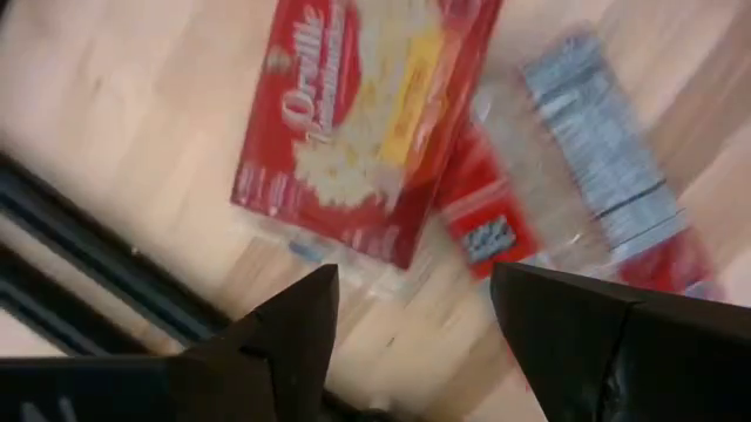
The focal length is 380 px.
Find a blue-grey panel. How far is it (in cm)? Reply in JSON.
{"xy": [593, 176], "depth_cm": 19.2}
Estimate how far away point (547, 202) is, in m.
0.19
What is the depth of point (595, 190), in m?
0.19
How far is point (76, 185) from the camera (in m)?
0.22
